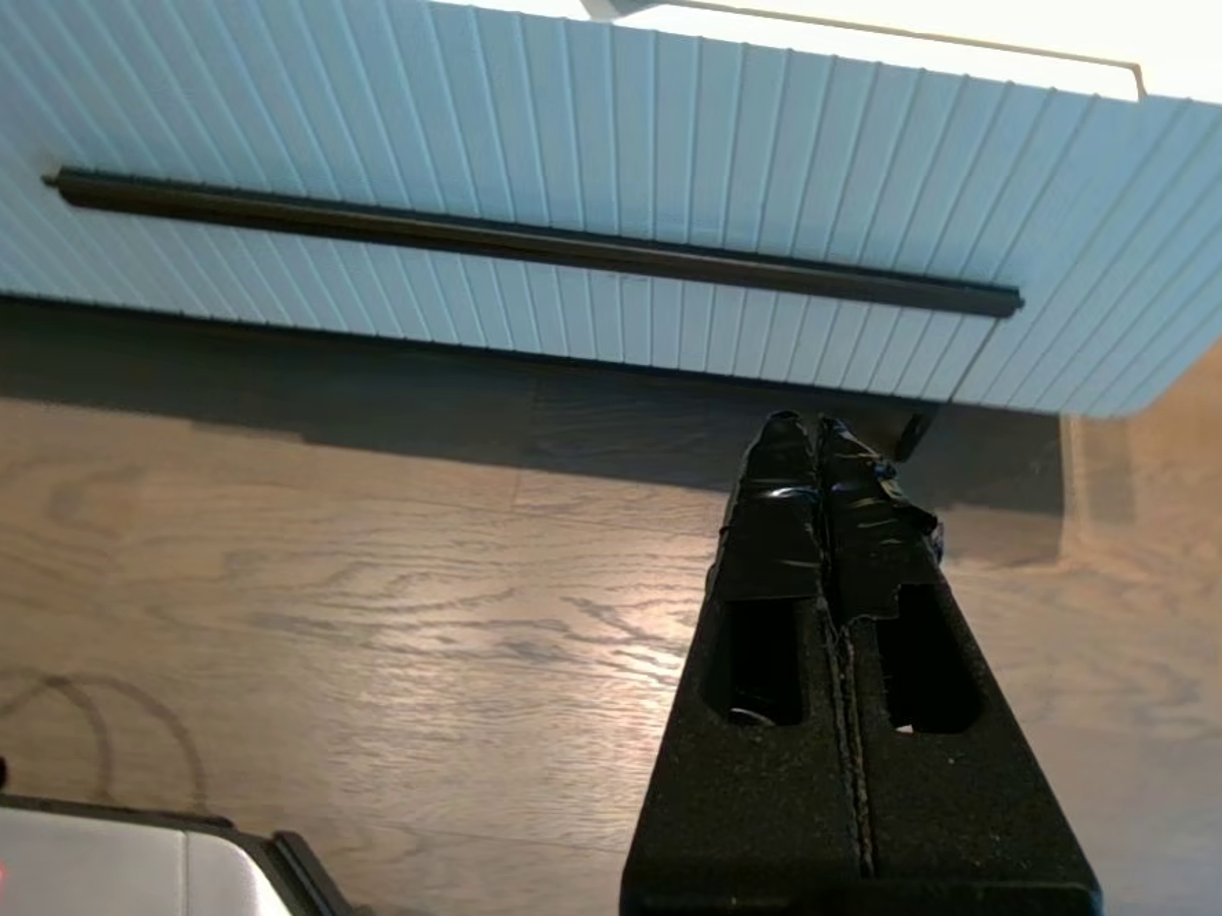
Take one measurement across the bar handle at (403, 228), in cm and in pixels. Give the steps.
Physical size ≈ 60.0 cm
Endpoints: (48, 185), (1022, 305)
Apparent size = √((1022 - 48)² + (305 - 185)²) = 981 px
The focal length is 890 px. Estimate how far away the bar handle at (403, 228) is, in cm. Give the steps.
Depth = focal length × physical size / apparent size = 890 × 60.0 / 981 = 54.4 cm
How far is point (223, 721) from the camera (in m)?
0.681
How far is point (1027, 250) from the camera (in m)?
0.525
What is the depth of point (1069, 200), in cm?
48.8
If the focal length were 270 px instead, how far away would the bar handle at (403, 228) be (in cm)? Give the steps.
Depth = focal length × physical size / apparent size = 270 × 60.0 / 981 = 16.5 cm
